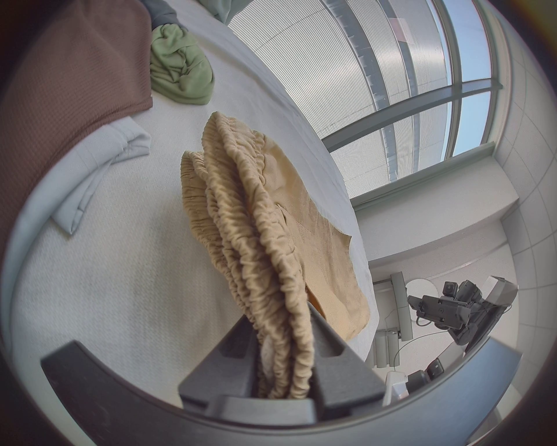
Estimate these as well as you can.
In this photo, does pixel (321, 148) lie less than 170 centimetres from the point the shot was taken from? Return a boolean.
True
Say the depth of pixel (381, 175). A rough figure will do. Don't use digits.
One hundred fifty-eight centimetres.
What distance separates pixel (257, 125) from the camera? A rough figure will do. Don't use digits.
Twenty-four centimetres.
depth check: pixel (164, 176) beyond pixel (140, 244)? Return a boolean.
True
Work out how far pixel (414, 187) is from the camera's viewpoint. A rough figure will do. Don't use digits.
One hundred fifty-four centimetres.
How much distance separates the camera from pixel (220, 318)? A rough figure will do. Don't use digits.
Nine centimetres.
